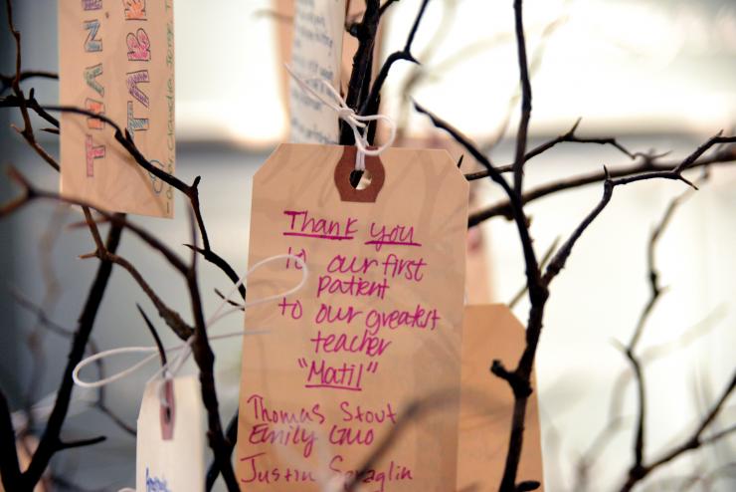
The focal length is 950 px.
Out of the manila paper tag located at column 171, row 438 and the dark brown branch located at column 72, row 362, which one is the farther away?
dark brown branch
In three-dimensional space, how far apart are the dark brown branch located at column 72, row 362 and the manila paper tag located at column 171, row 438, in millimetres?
73
